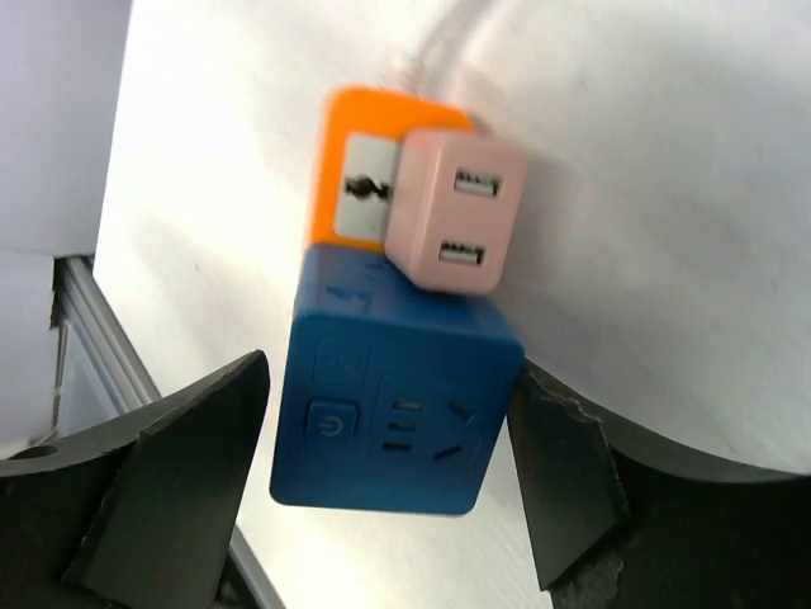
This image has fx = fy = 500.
1. Where is the pink adapter located with respect to the camera? Answer as x, y, z in millimetres, with axes x right, y up, z backward.
(14, 33, -124)
2. Where is the blue plug located with respect to the camera? Answer as x, y, z in millimetres, with axes x right, y up, z backward.
(-1, -15, -121)
